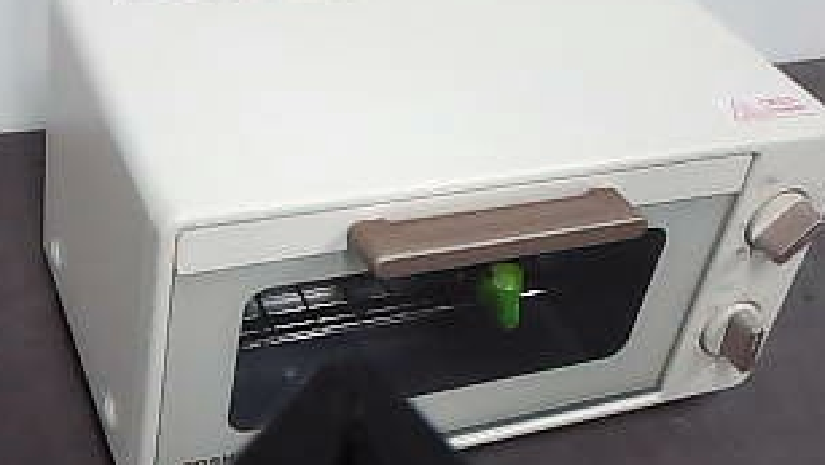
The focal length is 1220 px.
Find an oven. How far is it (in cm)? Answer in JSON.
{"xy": [433, 87], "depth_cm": 58.5}
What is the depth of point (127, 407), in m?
0.559
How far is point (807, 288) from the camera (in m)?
0.849
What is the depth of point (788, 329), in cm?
80.7
